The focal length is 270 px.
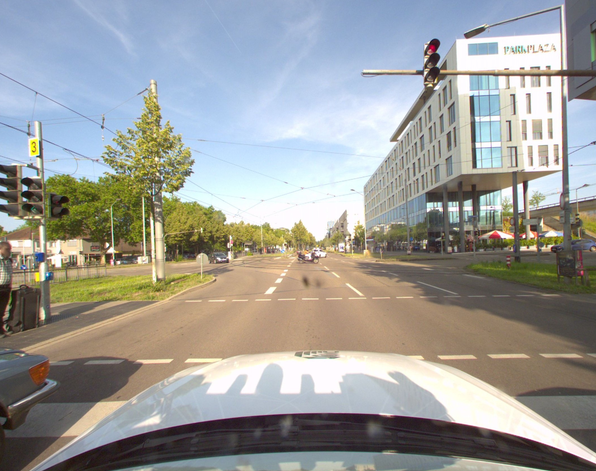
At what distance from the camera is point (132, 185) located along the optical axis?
33.3ft

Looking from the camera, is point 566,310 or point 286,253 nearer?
point 566,310

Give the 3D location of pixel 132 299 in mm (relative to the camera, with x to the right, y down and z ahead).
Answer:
(-5288, 2035, 9001)

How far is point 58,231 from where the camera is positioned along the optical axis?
145 feet

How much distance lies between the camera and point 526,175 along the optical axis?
121ft

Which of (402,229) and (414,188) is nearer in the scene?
(414,188)

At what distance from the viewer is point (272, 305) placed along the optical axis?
7.34m

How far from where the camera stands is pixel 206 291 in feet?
33.1

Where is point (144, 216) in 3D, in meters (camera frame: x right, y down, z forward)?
(-27.69, -3.24, 51.37)

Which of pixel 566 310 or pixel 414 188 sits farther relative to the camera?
pixel 414 188

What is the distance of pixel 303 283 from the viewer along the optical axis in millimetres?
11291

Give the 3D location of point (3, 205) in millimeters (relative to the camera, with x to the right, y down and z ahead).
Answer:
(-6041, -585, 6007)

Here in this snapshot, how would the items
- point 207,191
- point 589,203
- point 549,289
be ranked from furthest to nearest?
point 589,203
point 207,191
point 549,289

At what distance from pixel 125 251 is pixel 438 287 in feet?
278

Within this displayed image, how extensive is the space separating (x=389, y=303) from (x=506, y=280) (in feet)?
21.7

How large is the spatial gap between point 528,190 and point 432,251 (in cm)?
1652

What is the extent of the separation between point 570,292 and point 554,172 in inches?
1588

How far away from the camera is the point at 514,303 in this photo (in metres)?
6.60

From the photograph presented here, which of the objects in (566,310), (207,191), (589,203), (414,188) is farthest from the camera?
(414,188)

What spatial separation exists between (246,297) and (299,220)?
67306 millimetres

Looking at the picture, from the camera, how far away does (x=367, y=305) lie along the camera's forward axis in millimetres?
6788

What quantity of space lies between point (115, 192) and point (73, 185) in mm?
5877

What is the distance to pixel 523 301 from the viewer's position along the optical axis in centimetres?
679
